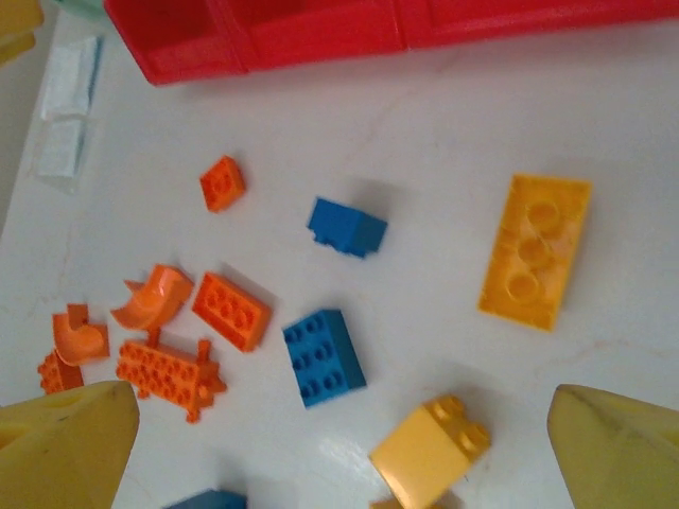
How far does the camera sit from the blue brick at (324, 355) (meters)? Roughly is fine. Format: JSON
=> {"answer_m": 0.22}
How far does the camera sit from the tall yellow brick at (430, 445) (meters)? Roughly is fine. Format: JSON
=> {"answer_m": 0.18}
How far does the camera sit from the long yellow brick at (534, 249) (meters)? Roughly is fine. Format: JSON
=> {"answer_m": 0.18}
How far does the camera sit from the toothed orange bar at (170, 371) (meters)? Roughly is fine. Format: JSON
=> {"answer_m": 0.30}
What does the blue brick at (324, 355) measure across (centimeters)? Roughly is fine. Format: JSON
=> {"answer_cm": 4}
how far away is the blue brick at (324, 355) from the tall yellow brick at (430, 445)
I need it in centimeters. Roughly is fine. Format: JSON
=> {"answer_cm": 7}
